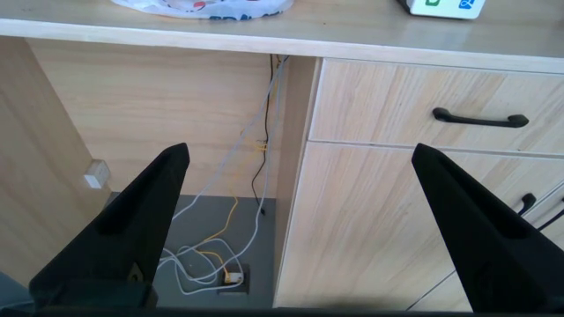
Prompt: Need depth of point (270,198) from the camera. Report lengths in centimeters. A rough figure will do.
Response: ~133 cm

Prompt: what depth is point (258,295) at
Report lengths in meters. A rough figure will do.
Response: ~1.08 m

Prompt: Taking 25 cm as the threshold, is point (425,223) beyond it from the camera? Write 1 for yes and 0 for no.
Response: 1

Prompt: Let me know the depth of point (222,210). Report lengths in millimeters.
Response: ~1275 mm

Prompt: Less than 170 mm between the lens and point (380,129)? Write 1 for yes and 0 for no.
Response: 0

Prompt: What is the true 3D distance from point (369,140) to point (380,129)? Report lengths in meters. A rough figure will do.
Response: ~0.02 m

